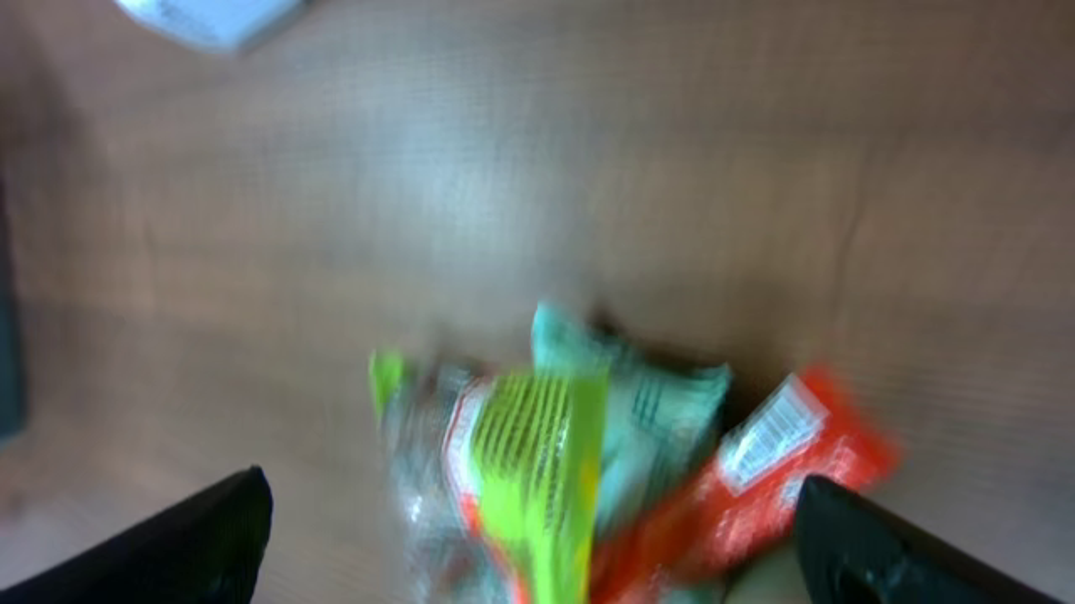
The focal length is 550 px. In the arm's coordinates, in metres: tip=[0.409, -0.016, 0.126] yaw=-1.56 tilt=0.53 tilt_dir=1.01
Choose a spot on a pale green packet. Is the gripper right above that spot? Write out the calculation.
Pale green packet: at (662, 408)
Going straight down, the gripper lands at: (688, 342)
Error right in the image ≈ -0.001 m
Error up in the image ≈ -0.017 m
Image right, in the arm's axes = (cos(yaw), sin(yaw)) = (cos(-1.56), sin(-1.56)) = (0.011, -1.000)
Image up, in the arm's axes = (-sin(yaw), cos(yaw)) = (1.000, 0.011)
Move = error right × image right + error up × image up = -0.001 × (0.011, -1.000) + (-0.017) × (1.000, 0.011) = (-0.017, 0.001) m
Target = tip + move = (0.409, -0.016) + (-0.017, 0.001) = (0.392, -0.015) m
Distance to move = √((-0.017)² + 0.001²) = 0.017 m
Lined up (within 0.02 m)? 0.017 < 0.02, so yes
